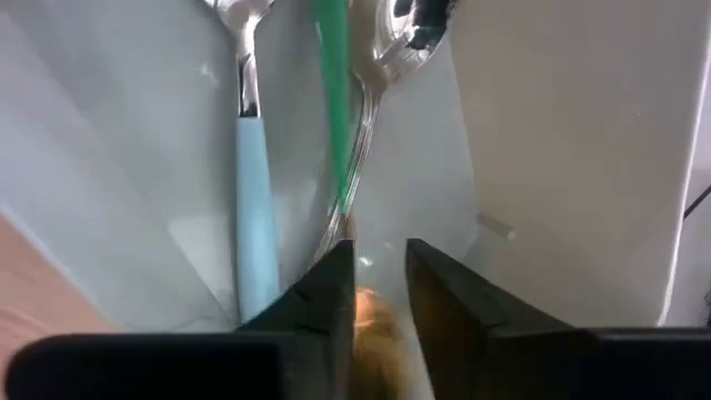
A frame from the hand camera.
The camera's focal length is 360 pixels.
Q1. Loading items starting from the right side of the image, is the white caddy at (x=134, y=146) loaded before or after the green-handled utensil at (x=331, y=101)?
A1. After.

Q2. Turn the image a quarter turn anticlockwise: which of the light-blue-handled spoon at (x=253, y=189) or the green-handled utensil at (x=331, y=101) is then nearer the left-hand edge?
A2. The green-handled utensil.

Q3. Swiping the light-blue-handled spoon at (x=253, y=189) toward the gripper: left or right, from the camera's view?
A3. Right.

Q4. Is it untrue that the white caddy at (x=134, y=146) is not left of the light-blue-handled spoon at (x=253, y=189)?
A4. Yes.

